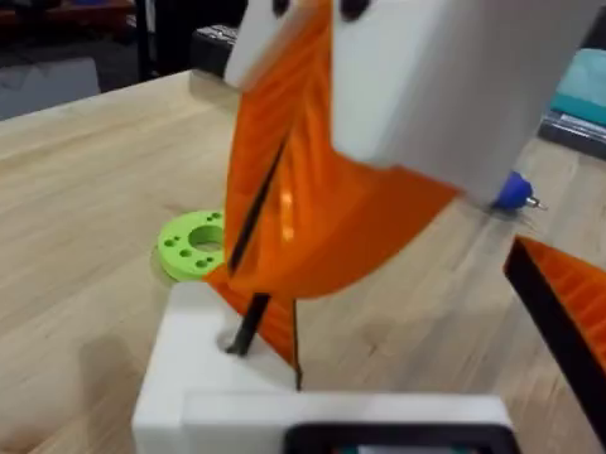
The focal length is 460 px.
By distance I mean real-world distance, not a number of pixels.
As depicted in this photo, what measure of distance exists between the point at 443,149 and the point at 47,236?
0.41m

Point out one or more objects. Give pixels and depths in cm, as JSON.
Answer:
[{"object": "white holder", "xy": [197, 366], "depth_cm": 11.3}, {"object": "thin black screw", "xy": [253, 324], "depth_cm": 12.1}]

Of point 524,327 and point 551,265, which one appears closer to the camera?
point 551,265

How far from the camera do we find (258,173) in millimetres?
145

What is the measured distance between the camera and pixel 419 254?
18.14 inches

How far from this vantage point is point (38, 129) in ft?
1.82

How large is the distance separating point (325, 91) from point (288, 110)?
0.03m

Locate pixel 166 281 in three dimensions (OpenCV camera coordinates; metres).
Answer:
(-0.115, 0.046, 0.384)

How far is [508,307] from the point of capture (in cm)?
41.8

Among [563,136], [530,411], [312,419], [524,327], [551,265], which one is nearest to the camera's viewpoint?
[312,419]

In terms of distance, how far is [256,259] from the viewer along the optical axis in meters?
0.13

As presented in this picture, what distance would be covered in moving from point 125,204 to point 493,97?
0.43 m

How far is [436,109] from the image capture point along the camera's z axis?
0.280 ft

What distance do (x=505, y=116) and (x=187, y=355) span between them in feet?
0.30

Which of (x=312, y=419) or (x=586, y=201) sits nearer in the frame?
(x=312, y=419)

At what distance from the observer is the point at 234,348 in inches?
4.65

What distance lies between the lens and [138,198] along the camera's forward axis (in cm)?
47.1

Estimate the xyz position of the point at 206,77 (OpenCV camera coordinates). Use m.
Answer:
(-0.160, -0.247, 0.760)
